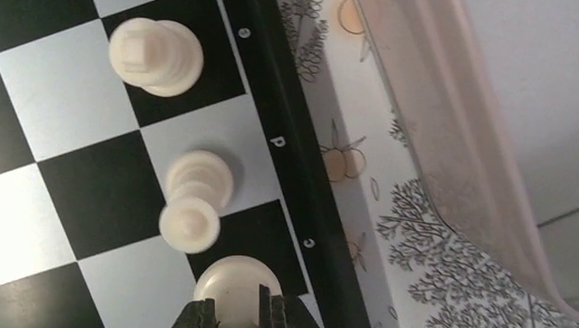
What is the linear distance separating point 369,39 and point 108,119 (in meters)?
0.081

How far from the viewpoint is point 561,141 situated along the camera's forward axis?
163mm

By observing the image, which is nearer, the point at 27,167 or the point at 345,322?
the point at 27,167

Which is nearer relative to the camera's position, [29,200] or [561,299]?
[561,299]

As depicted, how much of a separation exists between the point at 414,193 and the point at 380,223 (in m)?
0.015

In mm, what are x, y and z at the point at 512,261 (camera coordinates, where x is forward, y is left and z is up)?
(120, -52, -23)

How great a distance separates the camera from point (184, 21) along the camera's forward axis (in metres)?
0.126

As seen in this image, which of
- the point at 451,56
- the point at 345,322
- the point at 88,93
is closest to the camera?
the point at 451,56

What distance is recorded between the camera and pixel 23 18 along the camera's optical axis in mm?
121

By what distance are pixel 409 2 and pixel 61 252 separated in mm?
116

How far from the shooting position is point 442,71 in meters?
0.110

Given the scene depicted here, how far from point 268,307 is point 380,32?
9.4 cm

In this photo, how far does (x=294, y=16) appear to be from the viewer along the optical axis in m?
0.146

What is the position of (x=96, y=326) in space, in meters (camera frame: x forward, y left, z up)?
(0.142, 0.060, -0.050)

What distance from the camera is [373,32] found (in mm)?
149

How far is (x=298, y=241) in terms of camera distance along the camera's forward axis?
0.471 ft

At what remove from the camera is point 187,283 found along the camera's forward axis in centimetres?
14.2

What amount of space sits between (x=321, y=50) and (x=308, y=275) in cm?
6.9

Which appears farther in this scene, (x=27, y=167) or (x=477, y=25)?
(x=477, y=25)

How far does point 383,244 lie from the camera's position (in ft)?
0.543

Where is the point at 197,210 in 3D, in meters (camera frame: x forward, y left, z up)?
(0.099, 0.019, -0.010)

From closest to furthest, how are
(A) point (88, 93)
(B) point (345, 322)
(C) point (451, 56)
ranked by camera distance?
(C) point (451, 56), (A) point (88, 93), (B) point (345, 322)

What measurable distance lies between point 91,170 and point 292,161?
2.27 inches
